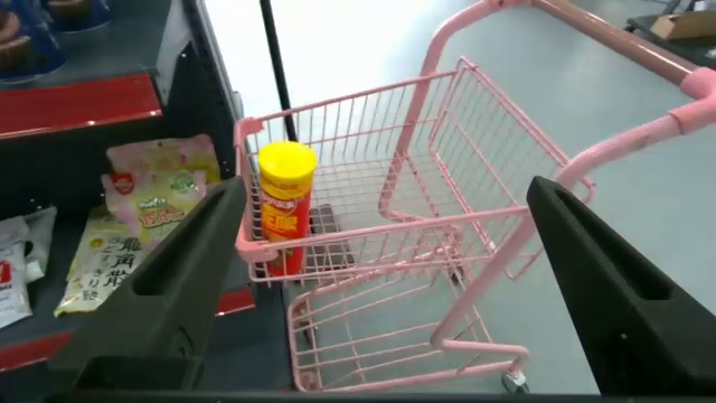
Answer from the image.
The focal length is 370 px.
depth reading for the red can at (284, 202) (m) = 0.443
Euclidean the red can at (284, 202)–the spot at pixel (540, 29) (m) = 3.147
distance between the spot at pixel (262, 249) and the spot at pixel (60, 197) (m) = 0.602
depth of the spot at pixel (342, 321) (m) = 1.120
